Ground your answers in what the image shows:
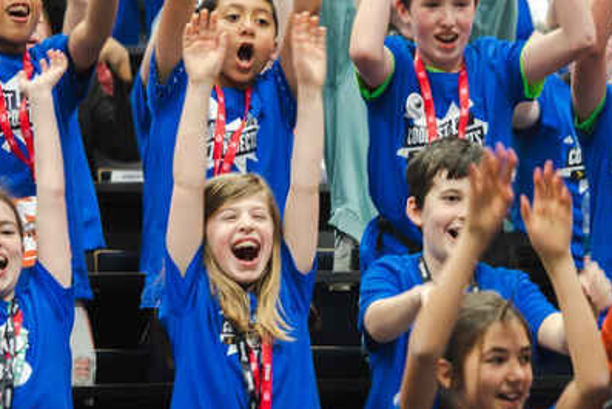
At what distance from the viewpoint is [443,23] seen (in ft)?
30.5

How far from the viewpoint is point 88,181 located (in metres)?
10.2

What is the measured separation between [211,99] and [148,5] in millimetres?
3695

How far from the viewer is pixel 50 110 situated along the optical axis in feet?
28.9

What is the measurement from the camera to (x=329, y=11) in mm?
10392

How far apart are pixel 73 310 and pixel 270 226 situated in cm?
70

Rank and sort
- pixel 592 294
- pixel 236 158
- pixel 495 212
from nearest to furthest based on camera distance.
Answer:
pixel 495 212
pixel 592 294
pixel 236 158

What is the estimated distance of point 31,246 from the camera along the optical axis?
30.6ft

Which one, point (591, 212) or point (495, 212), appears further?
point (591, 212)

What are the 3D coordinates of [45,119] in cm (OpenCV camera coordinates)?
(-73, -24, 876)

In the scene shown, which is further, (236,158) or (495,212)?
(236,158)

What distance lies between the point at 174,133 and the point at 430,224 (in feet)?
6.75

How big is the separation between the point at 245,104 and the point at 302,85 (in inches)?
55.1

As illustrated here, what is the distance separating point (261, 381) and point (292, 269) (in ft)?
1.68

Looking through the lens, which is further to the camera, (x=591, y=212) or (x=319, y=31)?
(x=591, y=212)

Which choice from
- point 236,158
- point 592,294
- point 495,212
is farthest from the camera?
point 236,158

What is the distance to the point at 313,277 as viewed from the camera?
338 inches

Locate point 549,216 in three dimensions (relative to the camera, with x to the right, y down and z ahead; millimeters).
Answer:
(521, 26, 6644)

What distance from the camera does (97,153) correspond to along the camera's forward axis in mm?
12763

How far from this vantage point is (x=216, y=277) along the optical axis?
816cm

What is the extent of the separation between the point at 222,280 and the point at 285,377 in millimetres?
312

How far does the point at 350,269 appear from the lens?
34.4 ft

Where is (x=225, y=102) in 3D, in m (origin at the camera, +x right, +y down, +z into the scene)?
(-0.25, -0.32, 9.86)
